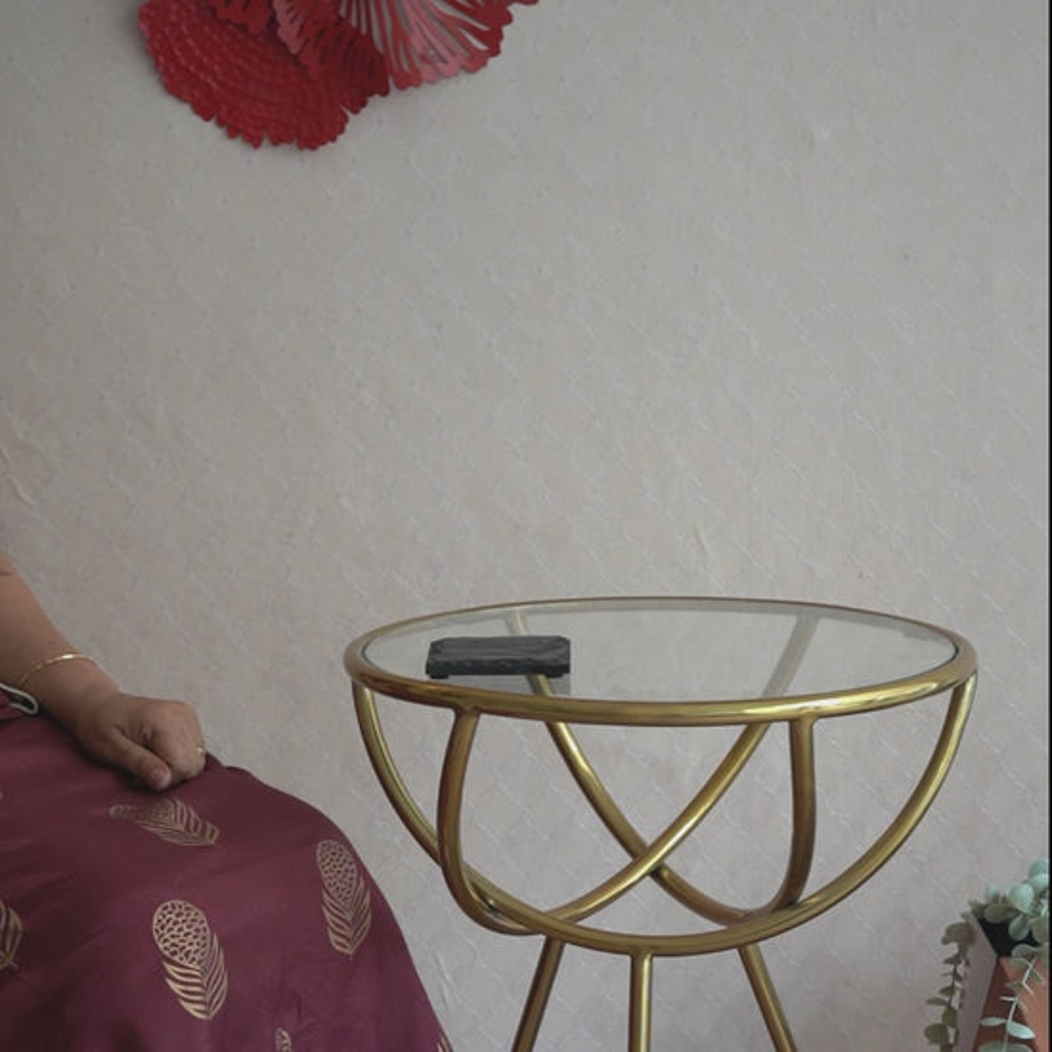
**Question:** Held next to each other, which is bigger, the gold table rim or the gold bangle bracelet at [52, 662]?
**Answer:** The gold table rim

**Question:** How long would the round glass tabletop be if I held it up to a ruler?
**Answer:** Approx. 0.48 metres

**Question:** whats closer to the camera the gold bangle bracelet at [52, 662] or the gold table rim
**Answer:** The gold table rim

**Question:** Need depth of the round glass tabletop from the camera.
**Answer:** Approx. 1.65 metres

